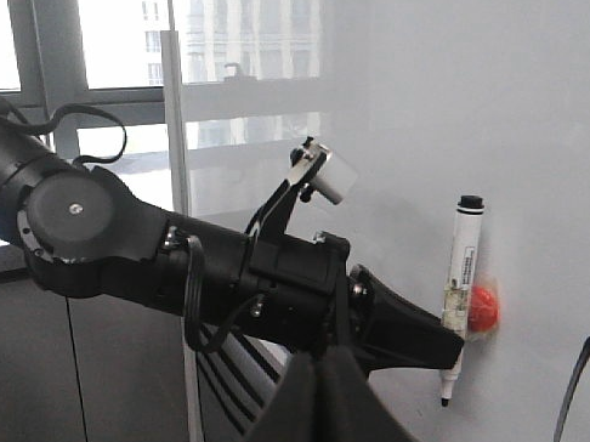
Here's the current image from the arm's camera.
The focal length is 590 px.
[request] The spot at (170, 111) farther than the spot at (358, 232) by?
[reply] About 43.8cm.
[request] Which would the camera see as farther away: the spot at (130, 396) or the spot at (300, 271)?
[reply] The spot at (130, 396).
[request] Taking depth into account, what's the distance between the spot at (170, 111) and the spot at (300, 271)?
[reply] About 66.4cm.
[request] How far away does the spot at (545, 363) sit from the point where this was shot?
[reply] About 32.7cm.
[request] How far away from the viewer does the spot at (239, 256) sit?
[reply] About 32.2cm.
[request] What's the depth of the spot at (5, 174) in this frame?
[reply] About 31.4cm.
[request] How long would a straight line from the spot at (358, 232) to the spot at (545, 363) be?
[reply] About 19.7cm.
